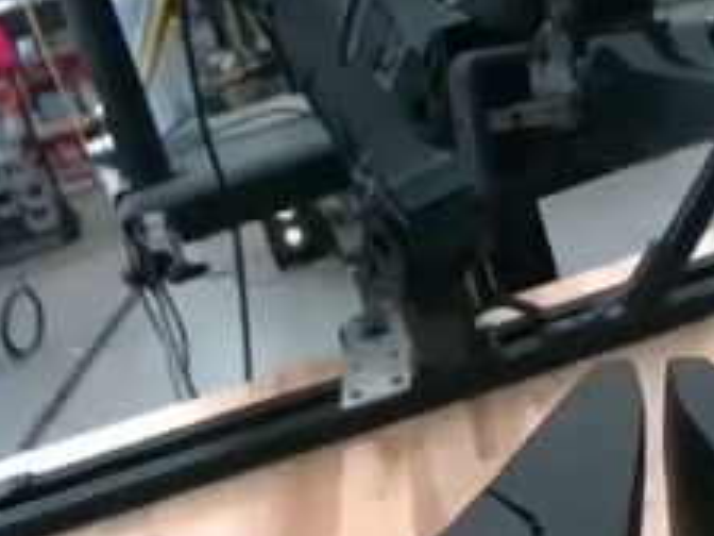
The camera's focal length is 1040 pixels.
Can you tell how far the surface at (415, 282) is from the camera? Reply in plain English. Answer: That's 72.1 centimeters.
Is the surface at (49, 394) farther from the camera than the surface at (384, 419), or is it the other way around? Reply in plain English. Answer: The surface at (49, 394) is further.
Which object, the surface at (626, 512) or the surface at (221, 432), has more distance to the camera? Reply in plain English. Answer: the surface at (221, 432)
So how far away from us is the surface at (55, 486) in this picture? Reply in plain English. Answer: Roughly 81.6 centimeters from the viewpoint.
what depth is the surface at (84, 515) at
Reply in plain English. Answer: 77.8 centimeters, roughly.
